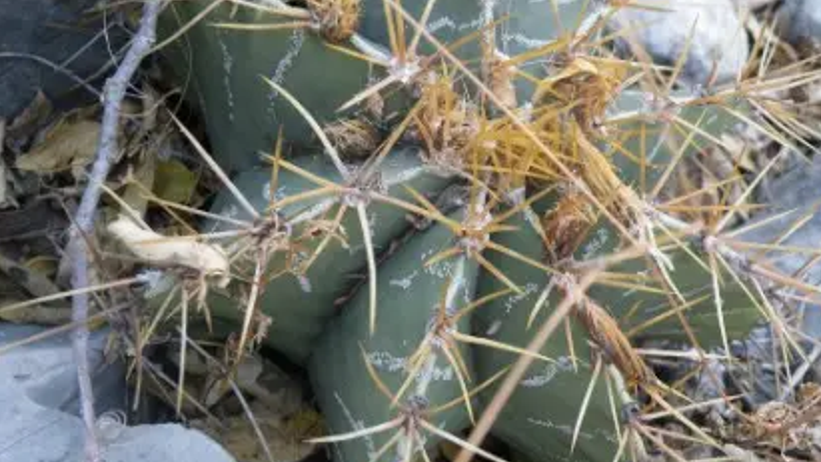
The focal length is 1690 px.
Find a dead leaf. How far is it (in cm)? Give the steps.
Location: (274, 435)
Edge pixels: (194, 427), (320, 435)
Apparent size = sqrt((320 - 194)^2 + (435 - 427)^2) = 126 px
Actual size: about 3.3 cm
Distance from the camera = focal length * actual size / apparent size = 1690 * 3.3 / 126 = 44.3 cm
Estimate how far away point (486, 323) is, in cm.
40.0
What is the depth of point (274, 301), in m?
0.40
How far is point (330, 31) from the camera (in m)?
0.38
